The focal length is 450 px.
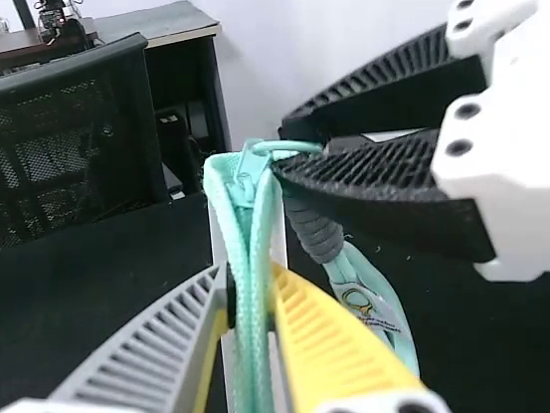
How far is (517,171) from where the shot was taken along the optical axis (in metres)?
0.087

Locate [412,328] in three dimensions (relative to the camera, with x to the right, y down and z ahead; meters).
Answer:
(0.115, 0.103, 0.388)

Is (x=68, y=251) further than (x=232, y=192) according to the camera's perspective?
Yes

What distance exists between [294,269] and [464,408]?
0.194 meters

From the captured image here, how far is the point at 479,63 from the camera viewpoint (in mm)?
142

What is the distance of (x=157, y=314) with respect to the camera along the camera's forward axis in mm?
108

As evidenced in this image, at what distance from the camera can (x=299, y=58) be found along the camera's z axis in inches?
63.24

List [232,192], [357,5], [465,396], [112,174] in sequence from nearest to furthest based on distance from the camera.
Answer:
[232,192] → [465,396] → [112,174] → [357,5]

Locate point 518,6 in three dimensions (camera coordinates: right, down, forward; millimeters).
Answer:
(70, -57, 131)

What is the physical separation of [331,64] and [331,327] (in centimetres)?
144.7

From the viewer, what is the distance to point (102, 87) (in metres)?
0.653

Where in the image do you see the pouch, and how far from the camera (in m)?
[243, 190], 0.152 m

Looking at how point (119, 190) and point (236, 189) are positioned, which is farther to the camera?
point (119, 190)

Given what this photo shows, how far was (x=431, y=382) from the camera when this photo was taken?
1.131ft

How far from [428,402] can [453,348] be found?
1.059 feet

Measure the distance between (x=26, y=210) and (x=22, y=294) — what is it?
10.37 inches

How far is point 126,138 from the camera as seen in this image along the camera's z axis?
0.707m

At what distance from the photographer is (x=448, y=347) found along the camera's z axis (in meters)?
0.369
